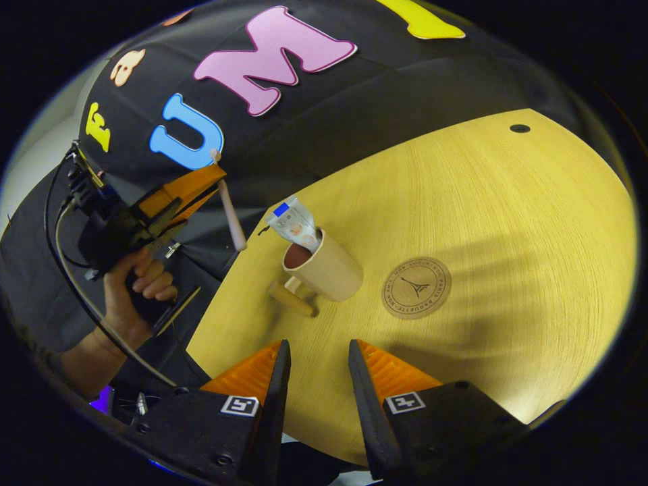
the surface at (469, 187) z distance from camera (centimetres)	28.0
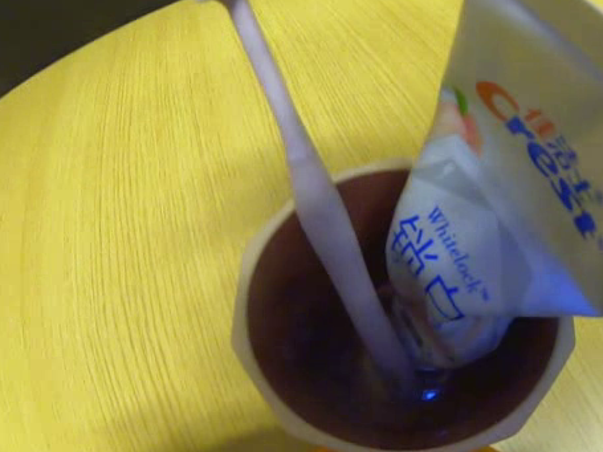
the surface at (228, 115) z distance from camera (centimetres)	29.5
